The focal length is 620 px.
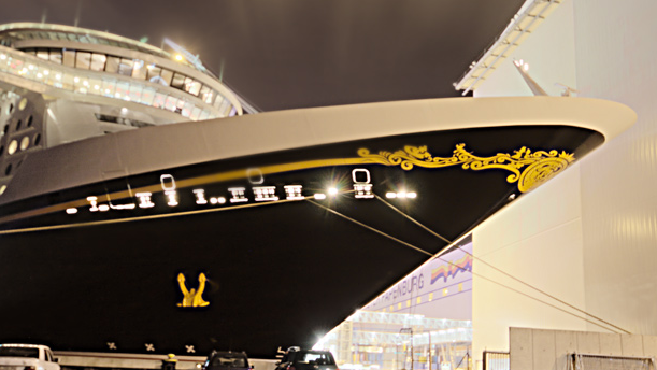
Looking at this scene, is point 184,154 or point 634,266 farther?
point 634,266

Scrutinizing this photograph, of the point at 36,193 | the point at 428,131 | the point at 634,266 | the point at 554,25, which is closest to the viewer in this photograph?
the point at 428,131

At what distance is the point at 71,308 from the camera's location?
13056 mm

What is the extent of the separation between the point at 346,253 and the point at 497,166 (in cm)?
358

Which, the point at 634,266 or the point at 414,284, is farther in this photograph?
the point at 414,284

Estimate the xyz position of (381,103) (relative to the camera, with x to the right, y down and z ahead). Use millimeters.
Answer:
(900, -1373, 10543)

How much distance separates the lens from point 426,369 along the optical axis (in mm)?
44435

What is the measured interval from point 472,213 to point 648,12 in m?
17.9

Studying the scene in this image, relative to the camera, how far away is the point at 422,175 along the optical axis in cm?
1124

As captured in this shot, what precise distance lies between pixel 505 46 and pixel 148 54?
24585 mm

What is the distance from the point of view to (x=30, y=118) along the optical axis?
18155 millimetres

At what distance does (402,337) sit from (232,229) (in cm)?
3567

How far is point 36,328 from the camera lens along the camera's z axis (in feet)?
45.3

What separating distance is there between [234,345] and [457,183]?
6260mm

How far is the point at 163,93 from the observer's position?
20.4 metres

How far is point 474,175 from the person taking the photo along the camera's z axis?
37.0 feet

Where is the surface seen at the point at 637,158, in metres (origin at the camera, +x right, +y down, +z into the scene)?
(12.69, -1.09, 24.69)

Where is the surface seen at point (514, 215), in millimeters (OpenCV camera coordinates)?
(11349, 1866, 37200)

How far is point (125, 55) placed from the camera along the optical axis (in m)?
20.4

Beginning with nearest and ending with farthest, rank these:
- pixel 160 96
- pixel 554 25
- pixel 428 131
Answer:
pixel 428 131 < pixel 160 96 < pixel 554 25

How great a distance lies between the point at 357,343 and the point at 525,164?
3525 centimetres

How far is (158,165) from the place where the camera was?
11.1m

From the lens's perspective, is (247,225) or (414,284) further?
(414,284)
